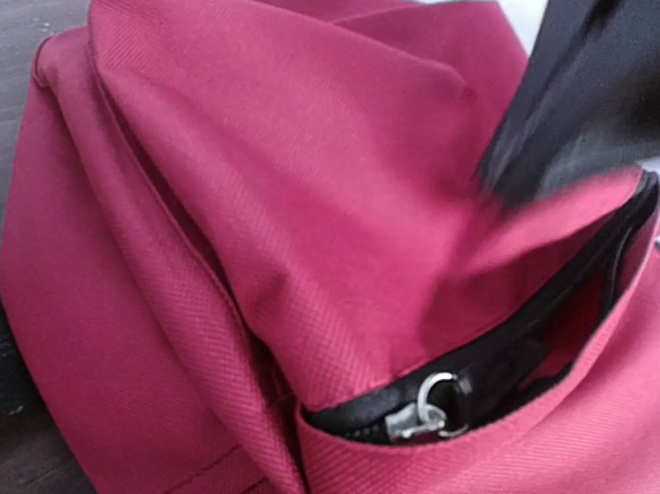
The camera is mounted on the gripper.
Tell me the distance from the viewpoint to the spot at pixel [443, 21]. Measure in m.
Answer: 0.21
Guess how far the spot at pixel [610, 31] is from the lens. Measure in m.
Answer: 0.09
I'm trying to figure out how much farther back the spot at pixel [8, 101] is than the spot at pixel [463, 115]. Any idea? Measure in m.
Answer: 0.04
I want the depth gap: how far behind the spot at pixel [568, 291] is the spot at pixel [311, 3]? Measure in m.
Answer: 0.10
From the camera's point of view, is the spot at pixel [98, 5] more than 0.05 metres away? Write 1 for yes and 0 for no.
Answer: 1
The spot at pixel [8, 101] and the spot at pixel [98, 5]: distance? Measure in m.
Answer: 0.15
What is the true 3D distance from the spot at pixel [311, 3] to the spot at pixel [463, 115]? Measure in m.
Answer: 0.11
